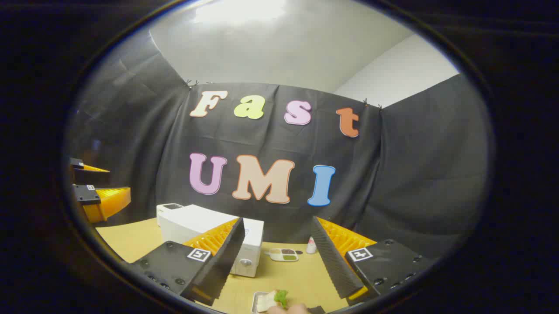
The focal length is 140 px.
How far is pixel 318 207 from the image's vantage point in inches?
33.10

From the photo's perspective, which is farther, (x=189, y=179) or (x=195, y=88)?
(x=195, y=88)

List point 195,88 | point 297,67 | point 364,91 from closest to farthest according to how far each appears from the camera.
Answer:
point 195,88 < point 364,91 < point 297,67

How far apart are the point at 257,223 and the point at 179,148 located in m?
0.765

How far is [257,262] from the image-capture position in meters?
0.374

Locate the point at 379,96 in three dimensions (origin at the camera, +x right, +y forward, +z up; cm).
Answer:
(106.8, 108.6, 78.7)

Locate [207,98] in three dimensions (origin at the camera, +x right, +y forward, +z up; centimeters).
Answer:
(-60.1, 91.8, 56.8)

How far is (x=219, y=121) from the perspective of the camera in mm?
895

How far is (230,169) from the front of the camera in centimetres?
84.6

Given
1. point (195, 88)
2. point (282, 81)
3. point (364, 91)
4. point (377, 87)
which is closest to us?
point (195, 88)

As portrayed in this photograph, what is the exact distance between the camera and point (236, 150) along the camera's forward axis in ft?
2.864

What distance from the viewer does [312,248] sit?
0.652 m

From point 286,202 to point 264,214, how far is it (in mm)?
163

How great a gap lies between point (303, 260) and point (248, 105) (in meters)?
1.207

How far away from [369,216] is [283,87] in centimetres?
132.1

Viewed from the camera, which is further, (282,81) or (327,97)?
(282,81)

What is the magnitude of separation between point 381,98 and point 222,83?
1562mm

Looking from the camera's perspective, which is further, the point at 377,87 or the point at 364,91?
the point at 364,91

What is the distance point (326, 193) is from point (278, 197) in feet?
1.038

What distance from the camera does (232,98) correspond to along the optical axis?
940 mm

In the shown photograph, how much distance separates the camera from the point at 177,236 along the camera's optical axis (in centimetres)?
35.0

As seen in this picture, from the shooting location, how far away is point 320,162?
888 mm

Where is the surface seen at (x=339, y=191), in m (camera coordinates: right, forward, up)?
(0.396, 0.865, -0.239)
